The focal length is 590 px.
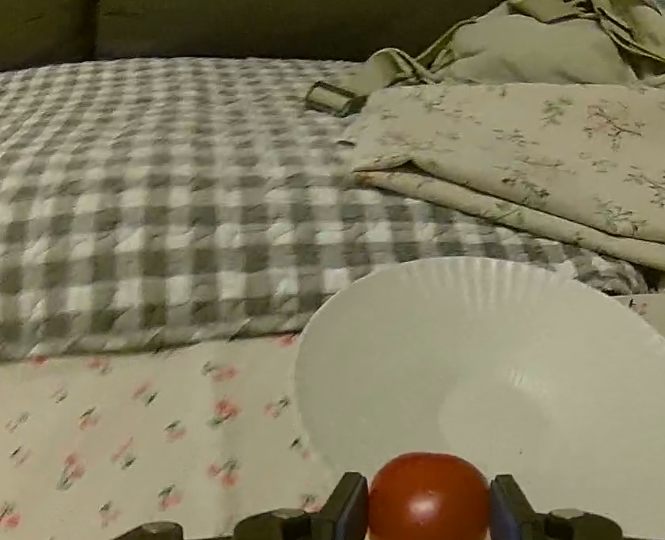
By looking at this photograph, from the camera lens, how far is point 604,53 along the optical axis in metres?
0.572

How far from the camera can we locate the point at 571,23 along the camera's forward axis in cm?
63.5

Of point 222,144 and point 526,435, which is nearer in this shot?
point 526,435

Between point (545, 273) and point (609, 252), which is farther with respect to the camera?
point (609, 252)

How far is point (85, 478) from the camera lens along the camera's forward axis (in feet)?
0.834

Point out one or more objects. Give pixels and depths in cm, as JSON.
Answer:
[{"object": "cherry-print cloth", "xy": [40, 450], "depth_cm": 26.7}, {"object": "red tomato", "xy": [428, 514], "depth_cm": 13.4}]

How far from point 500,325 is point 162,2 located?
2.102 ft

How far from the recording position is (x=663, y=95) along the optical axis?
47.3cm

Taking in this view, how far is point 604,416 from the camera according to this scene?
280mm

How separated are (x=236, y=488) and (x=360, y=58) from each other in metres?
0.628

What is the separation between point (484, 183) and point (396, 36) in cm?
43.5

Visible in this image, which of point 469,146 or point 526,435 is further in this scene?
point 469,146

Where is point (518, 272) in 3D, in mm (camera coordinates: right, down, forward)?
(112, 0, 343)

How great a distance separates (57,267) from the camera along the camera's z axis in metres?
0.325

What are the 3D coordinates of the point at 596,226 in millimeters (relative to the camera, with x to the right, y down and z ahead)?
(187, -35, 391)

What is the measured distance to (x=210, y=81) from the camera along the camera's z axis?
637 millimetres

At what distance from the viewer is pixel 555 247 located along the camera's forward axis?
38.1 cm

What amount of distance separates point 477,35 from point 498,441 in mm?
530
